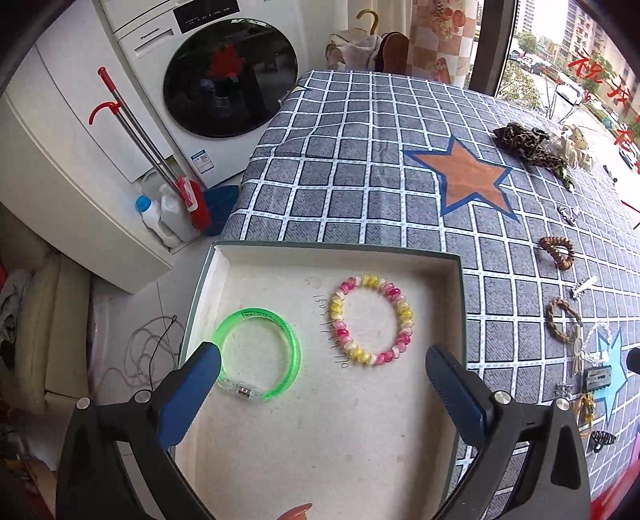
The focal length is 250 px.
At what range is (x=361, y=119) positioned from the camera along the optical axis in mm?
302

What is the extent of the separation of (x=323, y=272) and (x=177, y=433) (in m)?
0.170

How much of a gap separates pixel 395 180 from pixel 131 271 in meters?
1.019

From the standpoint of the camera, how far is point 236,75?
0.621m

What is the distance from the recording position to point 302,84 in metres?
0.357

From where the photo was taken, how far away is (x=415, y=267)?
19.4 centimetres

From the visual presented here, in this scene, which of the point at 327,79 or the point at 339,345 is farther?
the point at 327,79

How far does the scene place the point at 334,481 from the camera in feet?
0.466

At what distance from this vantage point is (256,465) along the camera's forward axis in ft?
0.501

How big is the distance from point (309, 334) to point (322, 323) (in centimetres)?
1.4

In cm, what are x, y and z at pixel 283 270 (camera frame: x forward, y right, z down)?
(21.7, -3.4, -0.3)

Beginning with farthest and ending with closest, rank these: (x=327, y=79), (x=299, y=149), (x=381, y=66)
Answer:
(x=381, y=66) → (x=327, y=79) → (x=299, y=149)

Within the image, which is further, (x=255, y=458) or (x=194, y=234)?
(x=194, y=234)

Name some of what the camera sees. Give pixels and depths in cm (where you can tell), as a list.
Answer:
- washing machine (224,72): 58.8 cm
- shallow white box (340,440): 15.7 cm
- green bangle (260,355)
- pink-and-yellow bead bracelet (371,320)

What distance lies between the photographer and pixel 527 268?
0.194 m

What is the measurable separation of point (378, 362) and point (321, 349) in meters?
0.046

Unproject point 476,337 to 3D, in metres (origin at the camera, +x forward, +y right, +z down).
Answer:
(0.179, 0.133, 0.055)

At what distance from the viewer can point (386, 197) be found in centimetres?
24.4
